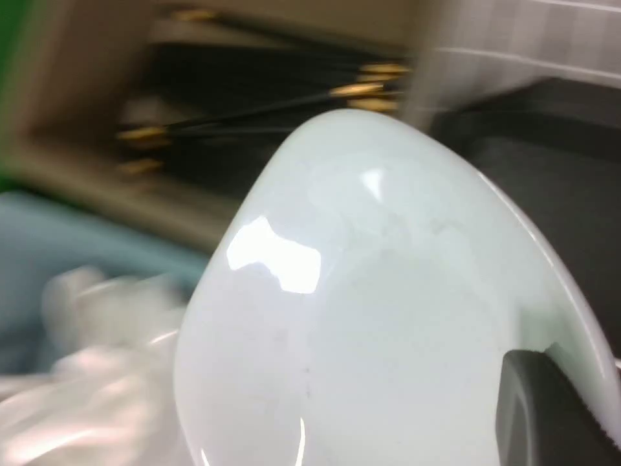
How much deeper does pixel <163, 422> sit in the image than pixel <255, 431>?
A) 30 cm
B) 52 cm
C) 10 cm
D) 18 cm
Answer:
D)
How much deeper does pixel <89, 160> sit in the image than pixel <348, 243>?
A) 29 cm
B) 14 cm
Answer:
A)
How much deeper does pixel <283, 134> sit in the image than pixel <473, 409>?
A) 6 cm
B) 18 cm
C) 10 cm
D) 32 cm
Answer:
D)
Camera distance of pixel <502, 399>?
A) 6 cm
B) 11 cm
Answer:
B)
